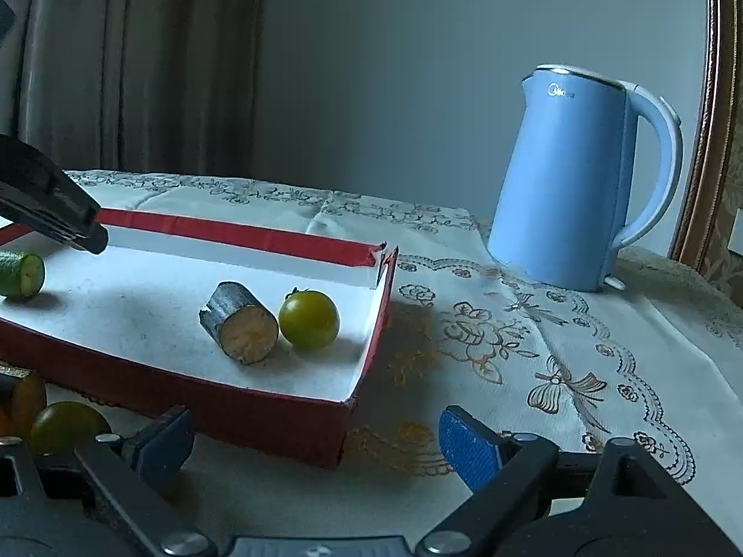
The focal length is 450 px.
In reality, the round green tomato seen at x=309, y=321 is 3cm wide.
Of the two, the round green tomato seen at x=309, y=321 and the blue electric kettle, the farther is the blue electric kettle.
